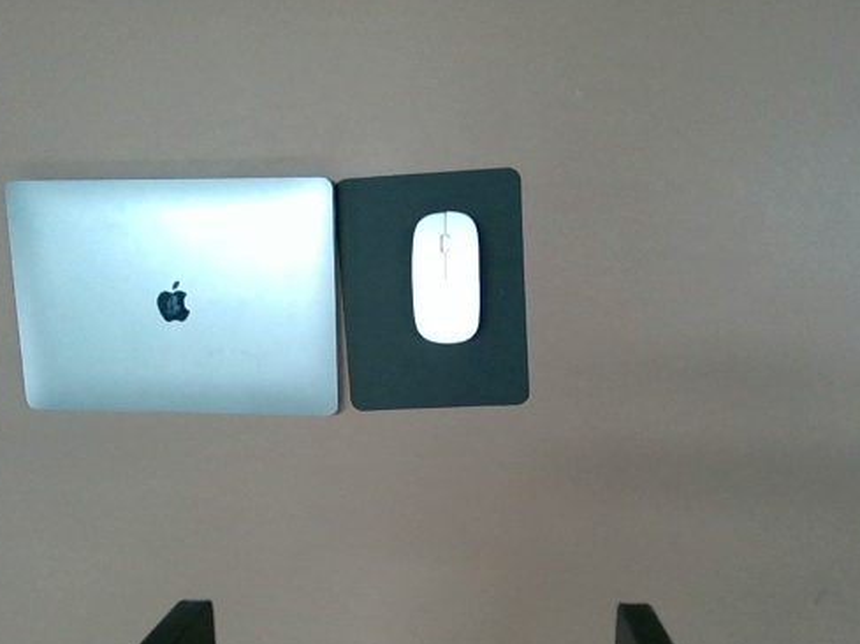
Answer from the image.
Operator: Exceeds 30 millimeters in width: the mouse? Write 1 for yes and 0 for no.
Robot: 1
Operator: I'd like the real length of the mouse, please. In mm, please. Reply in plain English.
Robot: Looks like 114 millimeters.
